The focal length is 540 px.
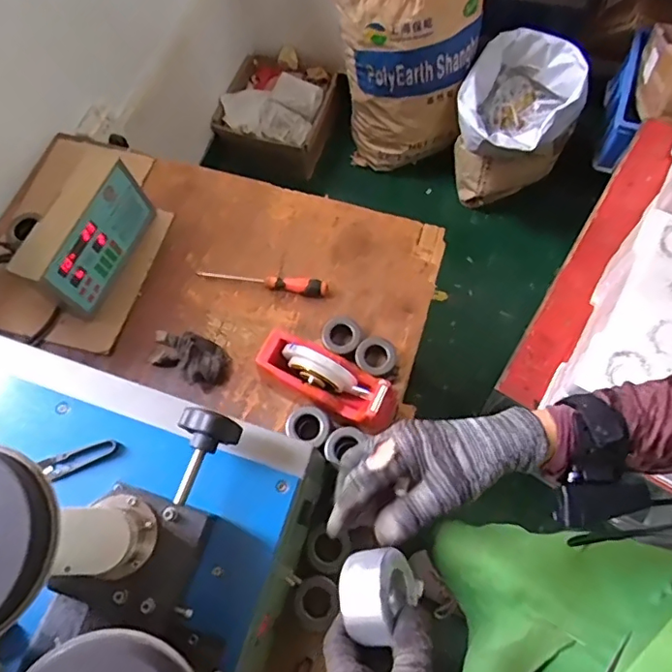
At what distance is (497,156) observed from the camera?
141.5 centimetres

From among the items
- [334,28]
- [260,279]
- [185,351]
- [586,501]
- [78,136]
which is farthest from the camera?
[334,28]

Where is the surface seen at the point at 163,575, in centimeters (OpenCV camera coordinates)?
(-16.1, 22.2, 51.7)

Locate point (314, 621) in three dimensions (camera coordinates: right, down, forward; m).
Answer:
(-0.027, 0.357, 0.698)

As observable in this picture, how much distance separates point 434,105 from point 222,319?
36.80 inches

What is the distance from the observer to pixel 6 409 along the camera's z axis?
0.600m

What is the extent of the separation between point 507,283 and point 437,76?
620 mm

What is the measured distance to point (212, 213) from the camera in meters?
0.945

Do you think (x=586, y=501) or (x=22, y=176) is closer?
(x=586, y=501)

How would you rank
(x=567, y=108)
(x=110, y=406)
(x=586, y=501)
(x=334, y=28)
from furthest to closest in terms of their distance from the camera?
(x=334, y=28)
(x=567, y=108)
(x=110, y=406)
(x=586, y=501)

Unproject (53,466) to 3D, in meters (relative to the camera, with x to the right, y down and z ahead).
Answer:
(-0.300, 0.137, 0.585)

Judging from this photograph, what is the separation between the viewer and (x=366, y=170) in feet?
5.539

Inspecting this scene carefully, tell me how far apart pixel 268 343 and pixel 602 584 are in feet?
1.558

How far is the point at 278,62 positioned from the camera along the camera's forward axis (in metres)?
1.639

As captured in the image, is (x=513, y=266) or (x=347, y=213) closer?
(x=347, y=213)

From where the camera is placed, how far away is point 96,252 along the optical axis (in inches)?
33.08

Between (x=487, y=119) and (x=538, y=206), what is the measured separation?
1.036ft

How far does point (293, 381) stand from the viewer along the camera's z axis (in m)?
0.752

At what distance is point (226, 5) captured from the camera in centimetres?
147.2

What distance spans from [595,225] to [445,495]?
2.151ft

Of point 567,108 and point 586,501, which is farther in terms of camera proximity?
point 567,108

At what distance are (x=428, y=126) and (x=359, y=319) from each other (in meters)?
0.861

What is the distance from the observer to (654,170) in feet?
2.945
